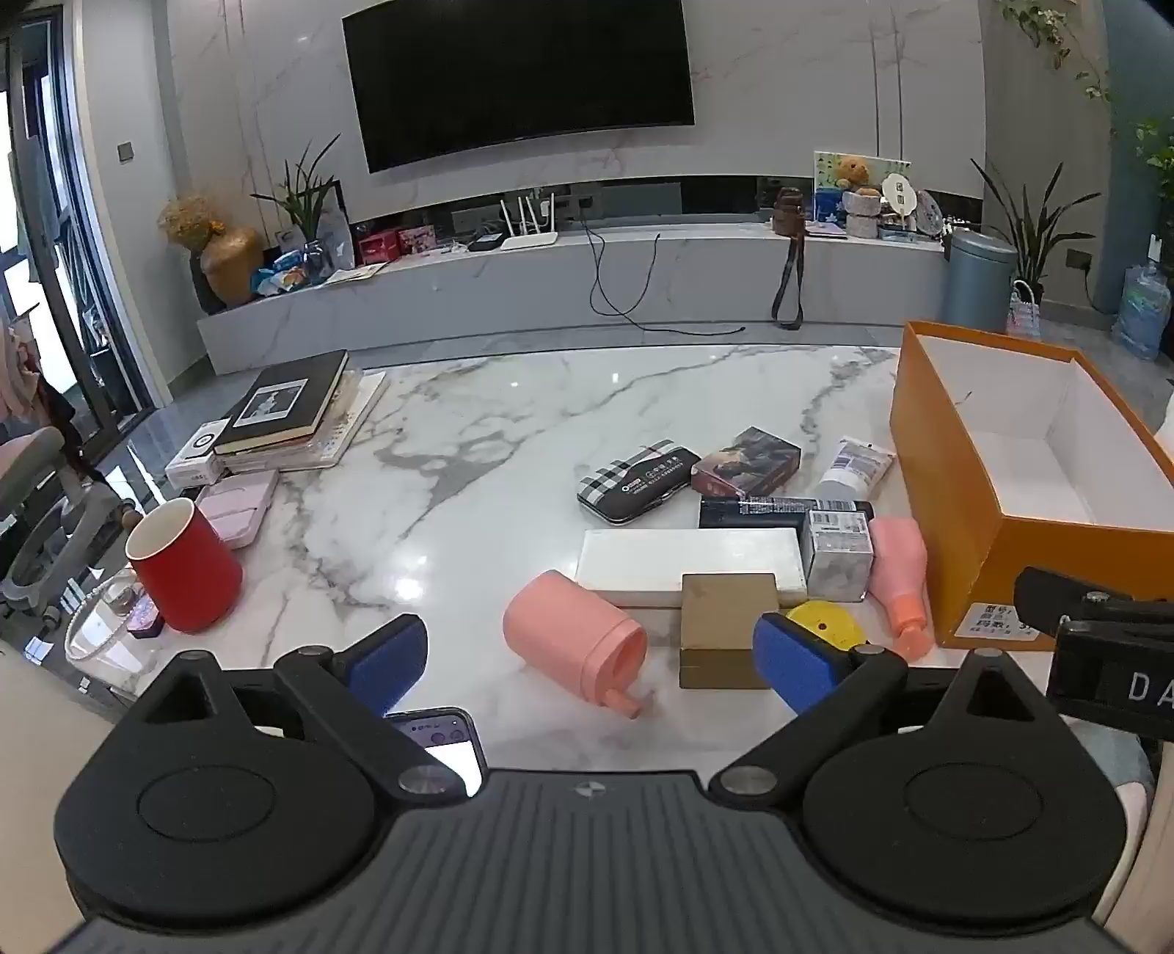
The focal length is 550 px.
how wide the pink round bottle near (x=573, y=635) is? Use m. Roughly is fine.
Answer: The physical width of the pink round bottle near (x=573, y=635) comes out to 0.06 m.
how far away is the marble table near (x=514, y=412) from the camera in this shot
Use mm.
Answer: The estimated depth of the marble table near (x=514, y=412) from the camera is 612 mm.
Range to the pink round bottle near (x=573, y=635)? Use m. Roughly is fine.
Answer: The range from the camera to the pink round bottle near (x=573, y=635) is 0.30 m.
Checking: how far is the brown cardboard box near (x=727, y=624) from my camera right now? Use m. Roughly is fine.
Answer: From the lens, the brown cardboard box near (x=727, y=624) is about 0.30 m away.
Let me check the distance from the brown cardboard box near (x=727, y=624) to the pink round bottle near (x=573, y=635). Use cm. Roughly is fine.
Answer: As the crow flies, the brown cardboard box near (x=727, y=624) to the pink round bottle near (x=573, y=635) is 9 cm.
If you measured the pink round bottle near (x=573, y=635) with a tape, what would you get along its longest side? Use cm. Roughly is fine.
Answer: Physically, the pink round bottle near (x=573, y=635) is about 9 cm in length.
